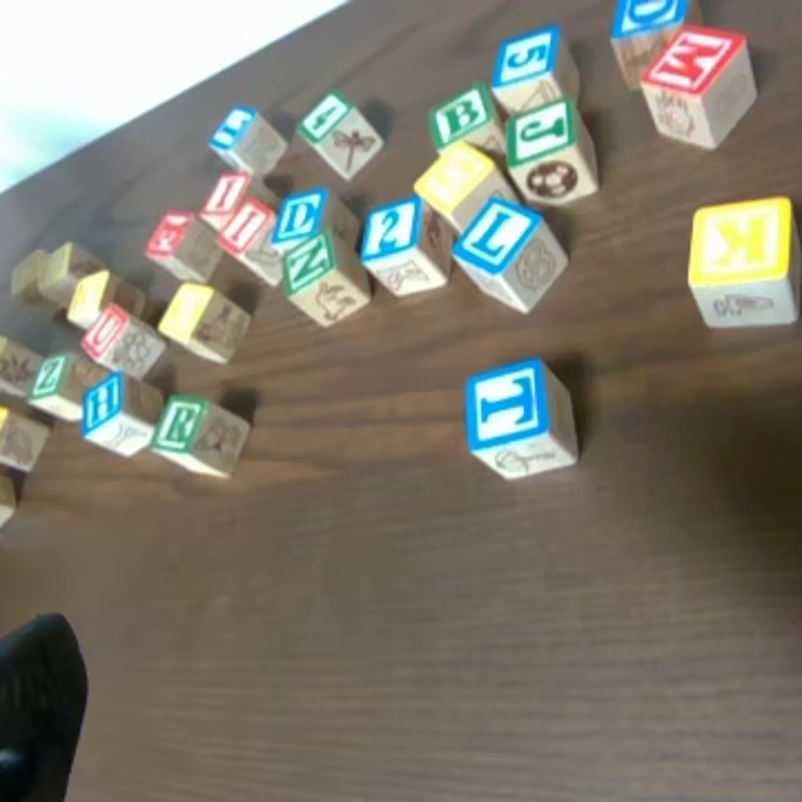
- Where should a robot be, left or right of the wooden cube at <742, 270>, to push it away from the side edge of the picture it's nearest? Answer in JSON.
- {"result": "right"}
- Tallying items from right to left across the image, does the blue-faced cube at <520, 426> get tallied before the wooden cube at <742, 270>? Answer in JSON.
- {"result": "no"}
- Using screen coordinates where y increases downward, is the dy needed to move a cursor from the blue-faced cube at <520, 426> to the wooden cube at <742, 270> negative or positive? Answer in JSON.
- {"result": "negative"}
